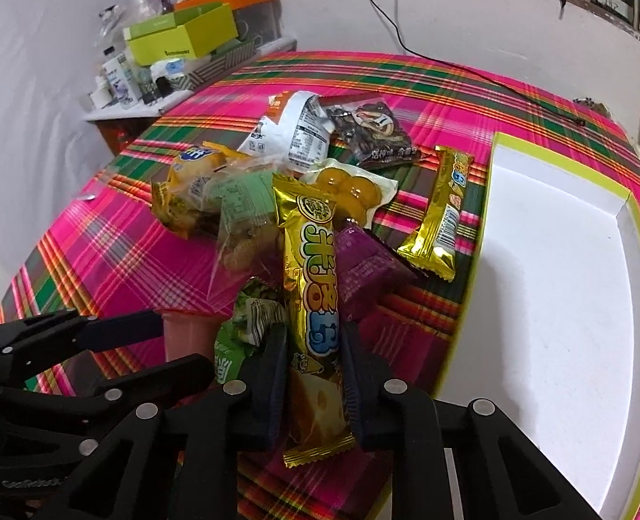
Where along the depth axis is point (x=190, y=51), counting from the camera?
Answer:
About 17.9 in.
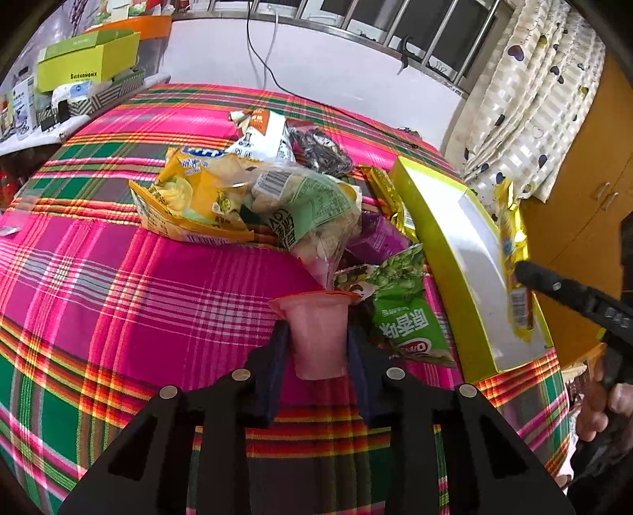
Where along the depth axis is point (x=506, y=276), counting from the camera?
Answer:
About 5.9 in.
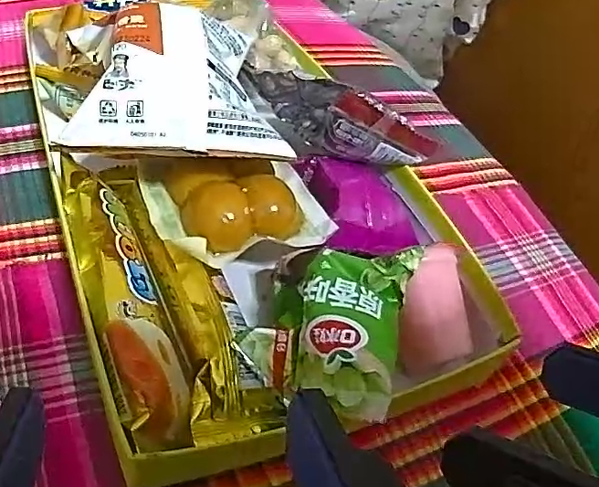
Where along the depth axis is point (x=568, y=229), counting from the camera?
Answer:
About 38.2 in.
